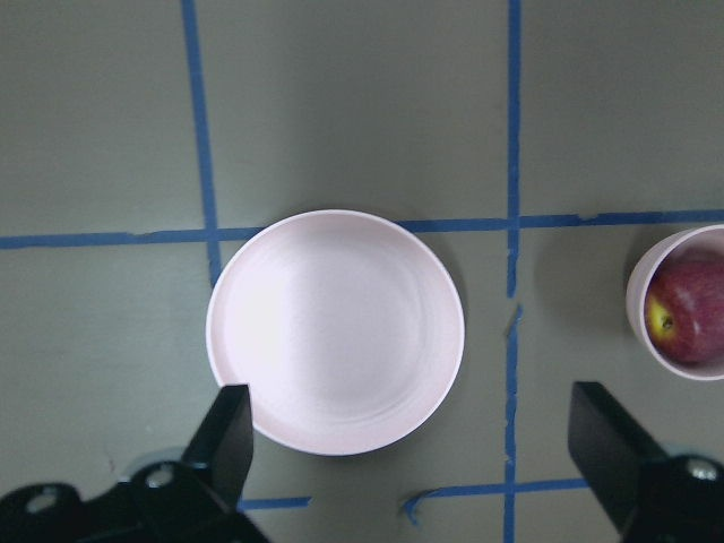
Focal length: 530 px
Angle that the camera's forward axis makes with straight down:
11 degrees
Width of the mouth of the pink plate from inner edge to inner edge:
7.4 inches
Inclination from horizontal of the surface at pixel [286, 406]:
31 degrees
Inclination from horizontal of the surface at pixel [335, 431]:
49 degrees
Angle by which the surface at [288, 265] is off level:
12 degrees
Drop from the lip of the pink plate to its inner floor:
1.0 inches
